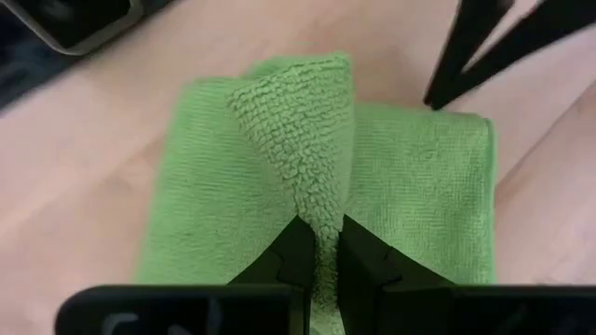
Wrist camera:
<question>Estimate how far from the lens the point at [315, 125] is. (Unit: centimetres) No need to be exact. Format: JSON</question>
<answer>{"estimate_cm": 10}</answer>
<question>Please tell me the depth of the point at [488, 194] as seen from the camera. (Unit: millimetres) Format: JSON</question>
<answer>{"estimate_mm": 153}</answer>
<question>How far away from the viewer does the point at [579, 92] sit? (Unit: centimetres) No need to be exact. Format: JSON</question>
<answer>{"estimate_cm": 18}</answer>
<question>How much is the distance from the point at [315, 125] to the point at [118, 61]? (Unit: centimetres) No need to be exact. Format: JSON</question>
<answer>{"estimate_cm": 12}</answer>
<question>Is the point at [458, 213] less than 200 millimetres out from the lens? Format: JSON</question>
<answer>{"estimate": true}</answer>
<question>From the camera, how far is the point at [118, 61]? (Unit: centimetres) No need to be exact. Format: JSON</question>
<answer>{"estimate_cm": 15}</answer>
